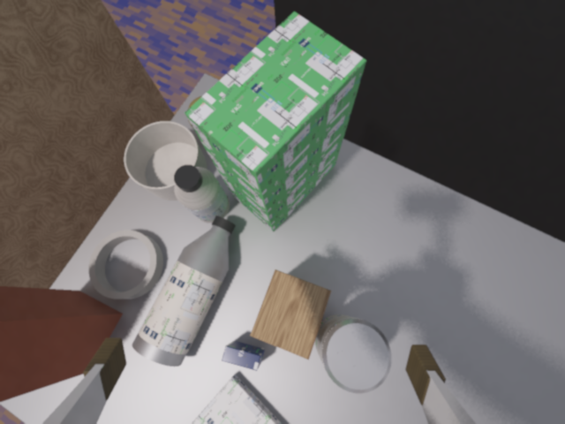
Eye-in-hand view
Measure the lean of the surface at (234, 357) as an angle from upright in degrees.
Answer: 90
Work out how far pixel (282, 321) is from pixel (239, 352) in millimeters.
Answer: 102
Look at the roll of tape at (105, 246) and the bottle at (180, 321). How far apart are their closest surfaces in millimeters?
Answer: 26
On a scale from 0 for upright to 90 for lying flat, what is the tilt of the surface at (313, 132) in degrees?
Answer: 0
